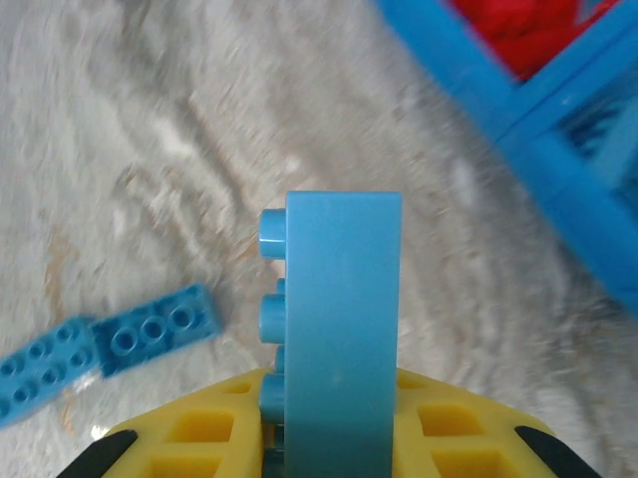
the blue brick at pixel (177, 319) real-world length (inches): 2.6
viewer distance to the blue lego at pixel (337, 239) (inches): 2.7
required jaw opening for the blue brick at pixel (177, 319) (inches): 1.2
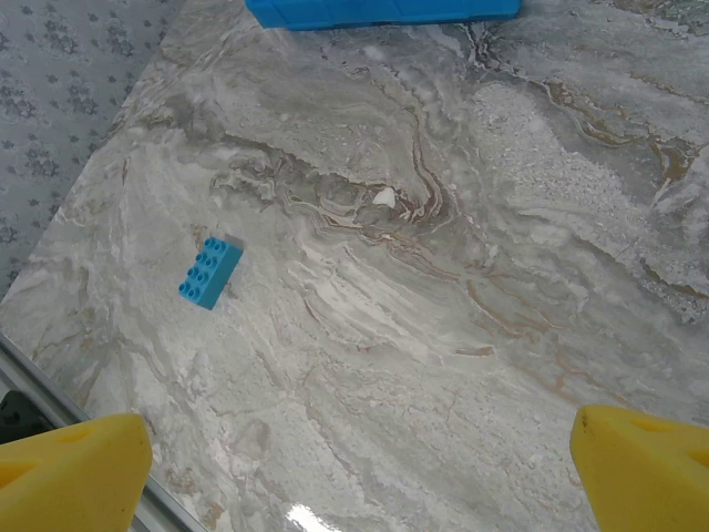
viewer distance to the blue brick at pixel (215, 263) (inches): 15.7
